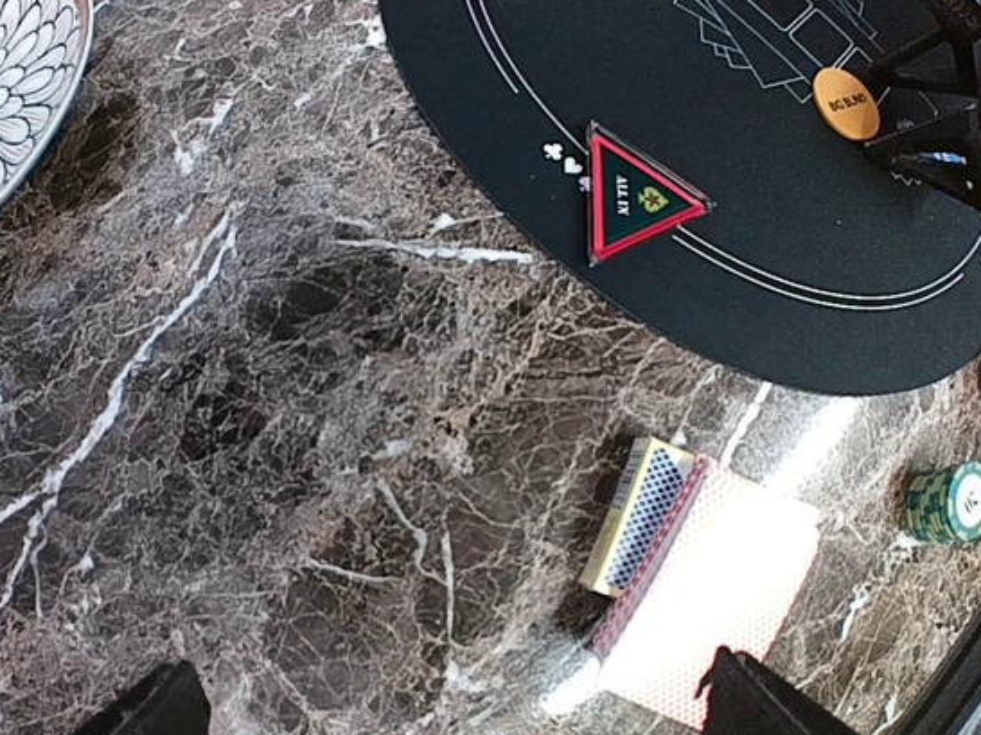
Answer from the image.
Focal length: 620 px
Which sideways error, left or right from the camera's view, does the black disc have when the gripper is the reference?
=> right
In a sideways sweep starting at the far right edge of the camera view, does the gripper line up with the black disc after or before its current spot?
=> before
